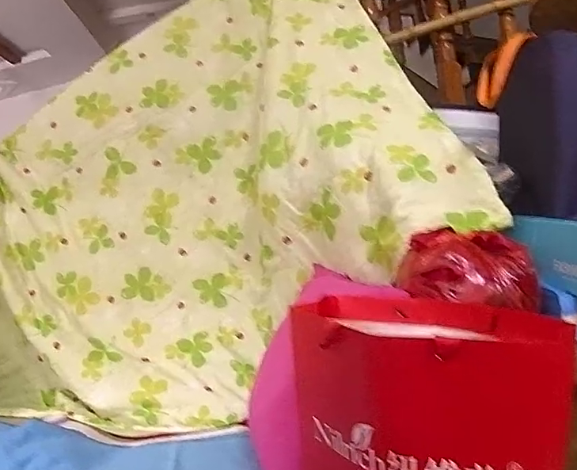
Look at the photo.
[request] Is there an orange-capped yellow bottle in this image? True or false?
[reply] false
